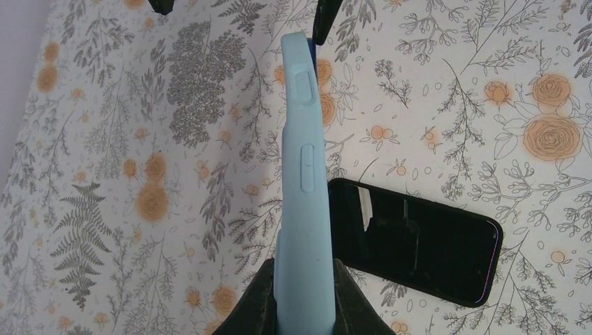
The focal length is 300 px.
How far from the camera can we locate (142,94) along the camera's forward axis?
1.236 ft

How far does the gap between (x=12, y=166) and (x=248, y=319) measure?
549 millimetres

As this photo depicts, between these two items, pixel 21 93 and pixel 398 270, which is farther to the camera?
pixel 21 93

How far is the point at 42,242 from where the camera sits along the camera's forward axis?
398 mm

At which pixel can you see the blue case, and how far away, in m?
(301, 160), 0.086 m

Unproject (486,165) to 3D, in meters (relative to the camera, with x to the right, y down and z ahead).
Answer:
(0.163, -0.001, 0.259)

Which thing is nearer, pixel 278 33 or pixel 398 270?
pixel 398 270

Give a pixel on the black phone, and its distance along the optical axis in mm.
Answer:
(419, 248), 259 mm

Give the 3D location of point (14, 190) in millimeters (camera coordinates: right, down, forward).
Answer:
(-403, 35, 426)

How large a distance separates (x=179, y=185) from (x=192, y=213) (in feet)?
0.121

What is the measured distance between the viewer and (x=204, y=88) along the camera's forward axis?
1.153ft

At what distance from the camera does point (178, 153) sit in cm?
35.2

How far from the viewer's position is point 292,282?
6.7 centimetres

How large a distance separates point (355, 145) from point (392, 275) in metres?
0.122

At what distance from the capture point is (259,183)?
1.043 feet

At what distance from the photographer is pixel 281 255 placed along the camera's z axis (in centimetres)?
7.2

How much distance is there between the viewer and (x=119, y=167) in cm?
37.4

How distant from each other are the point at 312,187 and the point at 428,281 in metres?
0.223

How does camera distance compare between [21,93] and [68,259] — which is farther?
[21,93]
